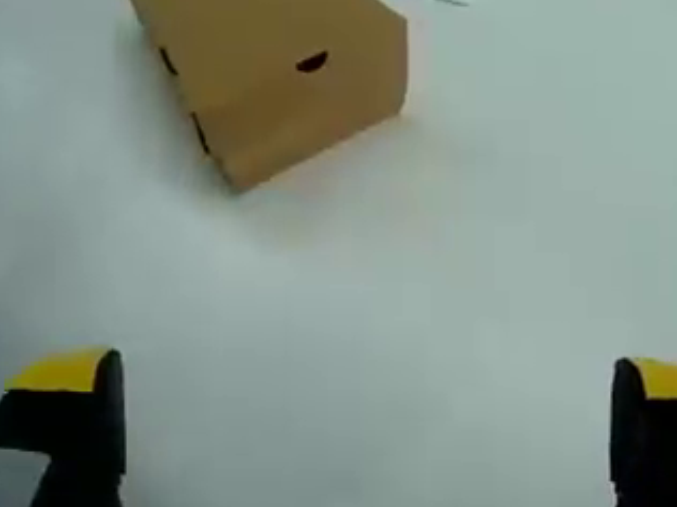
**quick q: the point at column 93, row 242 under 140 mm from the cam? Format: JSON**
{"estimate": false}

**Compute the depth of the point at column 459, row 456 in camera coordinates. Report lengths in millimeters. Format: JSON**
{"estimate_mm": 238}

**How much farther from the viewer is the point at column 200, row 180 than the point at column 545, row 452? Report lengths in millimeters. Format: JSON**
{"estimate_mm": 105}

